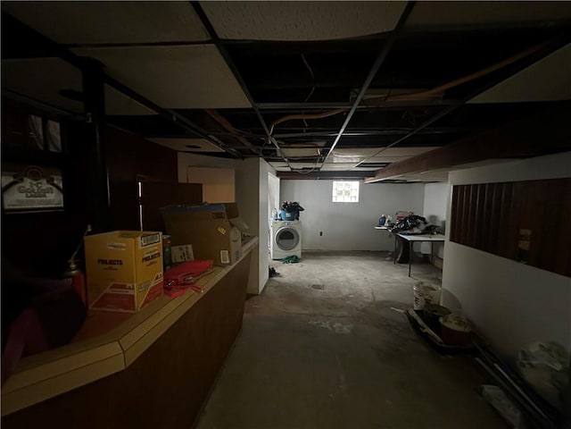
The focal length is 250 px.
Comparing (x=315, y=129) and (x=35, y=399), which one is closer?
(x=35, y=399)

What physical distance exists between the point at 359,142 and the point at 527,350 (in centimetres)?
212

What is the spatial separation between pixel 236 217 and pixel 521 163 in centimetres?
239

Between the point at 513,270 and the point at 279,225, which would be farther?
the point at 279,225

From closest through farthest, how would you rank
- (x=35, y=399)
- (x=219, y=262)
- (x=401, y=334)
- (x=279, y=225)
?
(x=35, y=399), (x=219, y=262), (x=401, y=334), (x=279, y=225)

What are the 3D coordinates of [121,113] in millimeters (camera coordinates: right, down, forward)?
(-1085, -671, 1662)

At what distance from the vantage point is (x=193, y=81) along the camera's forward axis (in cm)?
121

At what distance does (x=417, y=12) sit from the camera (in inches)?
30.1

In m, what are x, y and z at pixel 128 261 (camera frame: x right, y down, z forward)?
(-0.58, 0.17, 0.92)

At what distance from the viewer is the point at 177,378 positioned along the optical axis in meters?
1.29

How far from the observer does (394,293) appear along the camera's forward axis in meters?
3.93

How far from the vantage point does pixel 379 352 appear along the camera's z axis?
2.42 meters

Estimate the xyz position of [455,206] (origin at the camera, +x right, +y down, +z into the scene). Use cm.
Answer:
(203, -10, 299)

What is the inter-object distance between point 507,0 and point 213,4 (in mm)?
835

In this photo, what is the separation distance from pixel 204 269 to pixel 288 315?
195cm

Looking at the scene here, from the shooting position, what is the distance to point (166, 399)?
1.19 metres

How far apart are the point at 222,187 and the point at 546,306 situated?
10.8 ft

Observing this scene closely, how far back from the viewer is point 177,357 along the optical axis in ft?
4.11

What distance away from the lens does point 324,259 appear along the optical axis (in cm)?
601

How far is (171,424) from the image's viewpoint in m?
1.27

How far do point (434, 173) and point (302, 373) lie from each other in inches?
123

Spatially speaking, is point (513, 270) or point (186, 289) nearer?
point (186, 289)

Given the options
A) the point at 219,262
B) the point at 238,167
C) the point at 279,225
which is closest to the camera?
the point at 219,262
